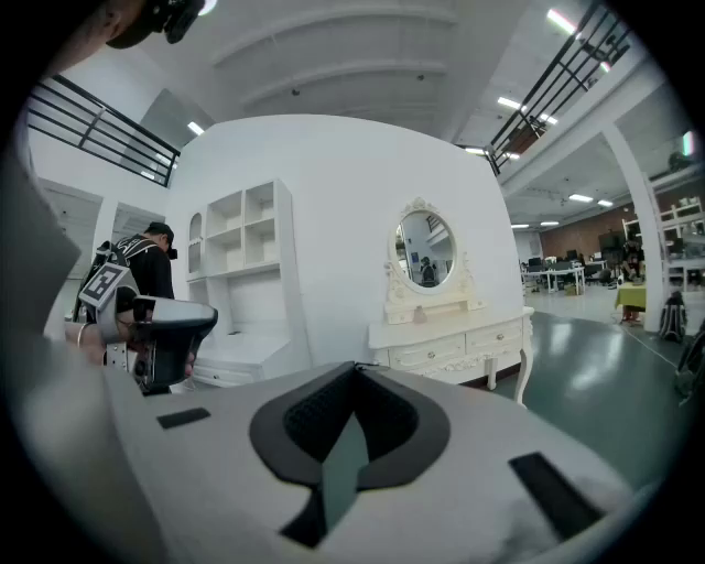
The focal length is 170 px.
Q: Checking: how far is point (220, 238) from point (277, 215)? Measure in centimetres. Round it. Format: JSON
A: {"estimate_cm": 58}
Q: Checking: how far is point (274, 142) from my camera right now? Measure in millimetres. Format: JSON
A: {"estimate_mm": 1329}
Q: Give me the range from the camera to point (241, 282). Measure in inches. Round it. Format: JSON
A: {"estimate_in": 50}
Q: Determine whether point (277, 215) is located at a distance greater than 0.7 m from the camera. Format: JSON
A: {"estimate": true}
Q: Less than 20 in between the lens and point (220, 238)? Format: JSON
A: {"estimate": false}
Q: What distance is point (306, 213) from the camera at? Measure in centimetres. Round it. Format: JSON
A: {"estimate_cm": 127}
